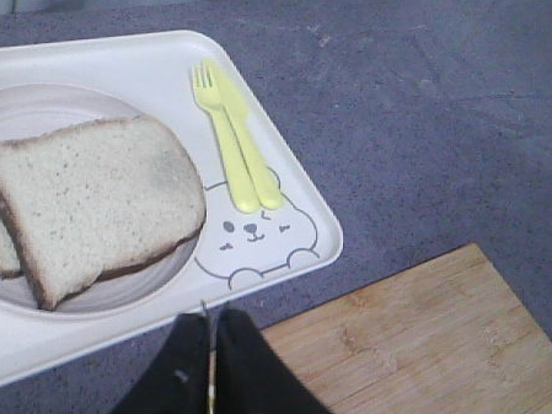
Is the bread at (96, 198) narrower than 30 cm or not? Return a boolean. true
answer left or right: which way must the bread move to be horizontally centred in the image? right
